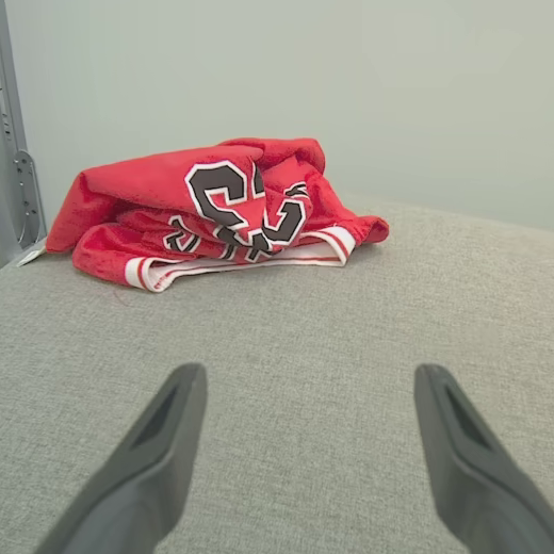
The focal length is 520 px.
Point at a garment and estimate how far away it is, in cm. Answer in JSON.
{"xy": [225, 207], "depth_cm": 35.1}
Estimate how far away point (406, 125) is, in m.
0.788
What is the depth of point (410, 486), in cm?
25.0
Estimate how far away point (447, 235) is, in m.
0.470
